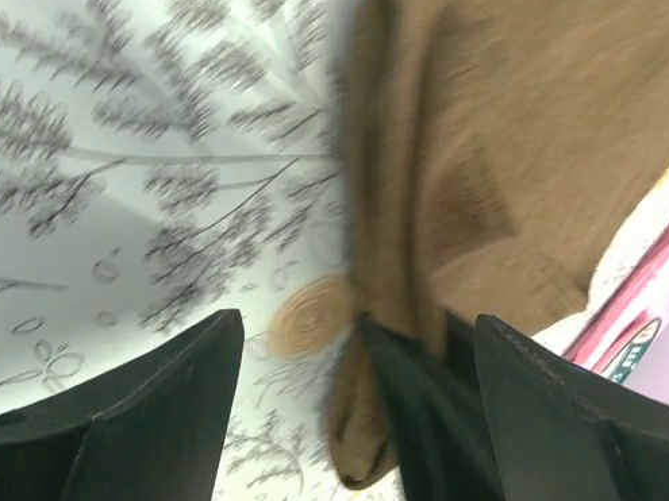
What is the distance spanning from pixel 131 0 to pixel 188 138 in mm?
32

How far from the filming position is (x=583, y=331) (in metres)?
0.484

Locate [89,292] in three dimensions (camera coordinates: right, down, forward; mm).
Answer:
(-60, 10, 132)

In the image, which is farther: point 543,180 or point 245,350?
point 543,180

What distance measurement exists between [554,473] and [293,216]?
0.102 metres

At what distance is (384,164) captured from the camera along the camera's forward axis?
0.520 ft

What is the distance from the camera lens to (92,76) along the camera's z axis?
10.6 centimetres

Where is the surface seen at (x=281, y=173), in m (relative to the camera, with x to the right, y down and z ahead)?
(-0.015, -0.021, 0.149)

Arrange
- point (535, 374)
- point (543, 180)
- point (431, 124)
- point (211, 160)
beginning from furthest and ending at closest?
point (543, 180)
point (431, 124)
point (211, 160)
point (535, 374)

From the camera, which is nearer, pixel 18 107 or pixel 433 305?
pixel 18 107

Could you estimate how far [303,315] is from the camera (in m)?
0.193

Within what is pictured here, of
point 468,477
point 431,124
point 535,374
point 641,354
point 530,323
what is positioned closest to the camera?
point 535,374

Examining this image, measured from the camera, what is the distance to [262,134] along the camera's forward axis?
5.45 inches

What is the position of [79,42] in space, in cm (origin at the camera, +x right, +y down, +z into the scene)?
(-4.8, -3.9, 10.1)

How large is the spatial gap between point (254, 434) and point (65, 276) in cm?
11.7

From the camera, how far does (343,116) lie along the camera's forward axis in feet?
0.500

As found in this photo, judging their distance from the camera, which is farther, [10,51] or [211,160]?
[211,160]

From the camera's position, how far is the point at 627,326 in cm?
53.0

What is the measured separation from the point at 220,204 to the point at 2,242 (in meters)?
0.050

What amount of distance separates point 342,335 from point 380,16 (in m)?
0.125

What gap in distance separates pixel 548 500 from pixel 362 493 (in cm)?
27.8

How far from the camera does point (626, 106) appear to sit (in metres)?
0.258

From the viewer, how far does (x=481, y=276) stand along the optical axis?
258 mm
